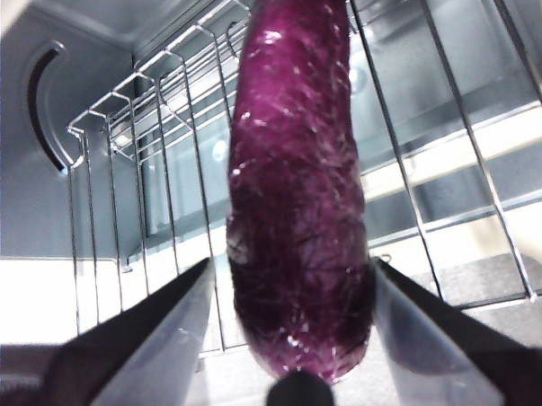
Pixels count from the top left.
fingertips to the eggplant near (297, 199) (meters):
0.031
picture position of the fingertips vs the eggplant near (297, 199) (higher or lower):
lower
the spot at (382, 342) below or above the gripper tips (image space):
below
